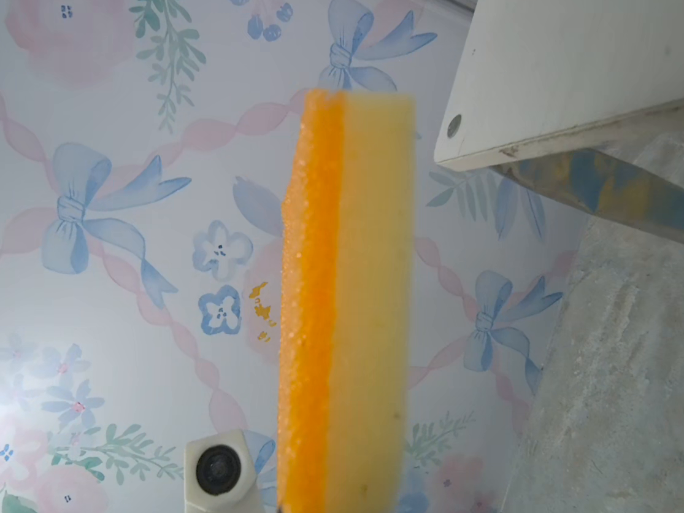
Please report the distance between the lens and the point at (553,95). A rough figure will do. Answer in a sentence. The camera is 167 mm from the point at (553,95).
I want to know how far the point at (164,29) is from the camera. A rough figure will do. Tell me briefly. Roughly 508 mm.
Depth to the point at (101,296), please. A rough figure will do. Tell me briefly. Somewhere near 482 mm.
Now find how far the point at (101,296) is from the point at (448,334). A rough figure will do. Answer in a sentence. The distance is about 471 mm.
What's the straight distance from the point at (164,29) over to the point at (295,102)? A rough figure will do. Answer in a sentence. They're about 176 mm apart.
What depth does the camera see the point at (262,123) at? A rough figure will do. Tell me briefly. Roughly 537 mm.
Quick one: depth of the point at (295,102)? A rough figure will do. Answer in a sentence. I'd say 549 mm.
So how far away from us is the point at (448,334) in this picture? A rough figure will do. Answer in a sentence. That's 615 mm.
